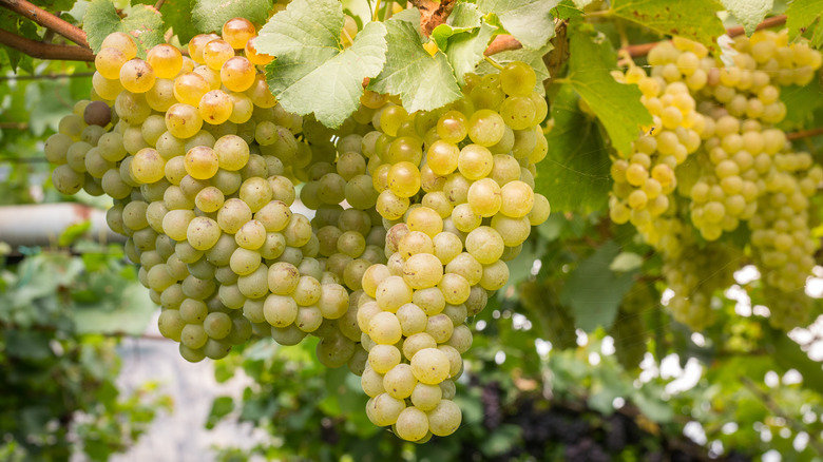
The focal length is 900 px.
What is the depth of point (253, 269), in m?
0.332
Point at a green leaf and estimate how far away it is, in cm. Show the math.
Location: (605, 88)
Edge pixels: (573, 27), (633, 140)
Size in the image = sqrt((633 - 573)^2 + (140 - 27)^2) = 128 px
Real size: about 6.0 cm
Depth = focal length * real size / size in the image = 900 * 6.0 / 128 = 42.2 cm
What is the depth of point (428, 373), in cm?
30.7
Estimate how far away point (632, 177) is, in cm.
44.3
